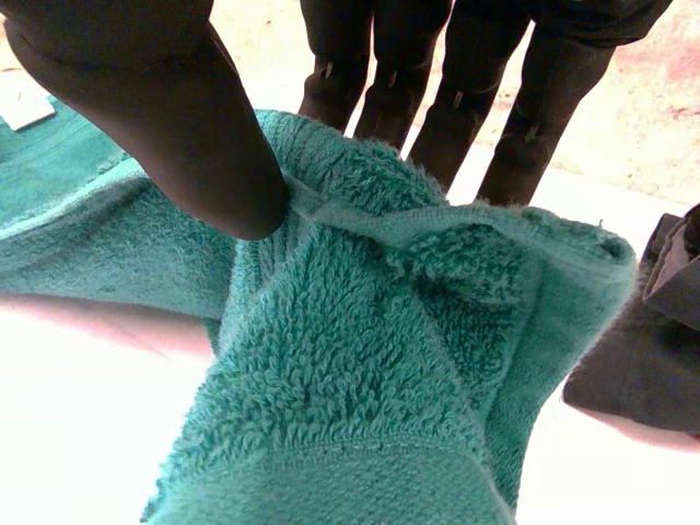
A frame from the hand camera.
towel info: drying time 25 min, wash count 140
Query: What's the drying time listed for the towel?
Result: The towel's listed drying time is 25 min.
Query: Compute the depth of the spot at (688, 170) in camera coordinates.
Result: About 54.2 cm
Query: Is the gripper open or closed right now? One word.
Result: Closed
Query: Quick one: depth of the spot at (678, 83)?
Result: About 50.6 cm
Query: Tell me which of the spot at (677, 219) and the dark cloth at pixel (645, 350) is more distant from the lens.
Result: The spot at (677, 219)
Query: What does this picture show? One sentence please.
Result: Black gripper fingers are holding up part of a green terry towel above a white surface, with a dark folded fabric item off to the right.
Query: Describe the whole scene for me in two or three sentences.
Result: A black, hand-like gripper is pinching the edge of a teal-green terry towel over a bright white surface. A dark folded fabric item lies at the right edge, and a small white tag-like piece is at the upper left. The background at the top is a pale, blotchy pinkish-beige surface.
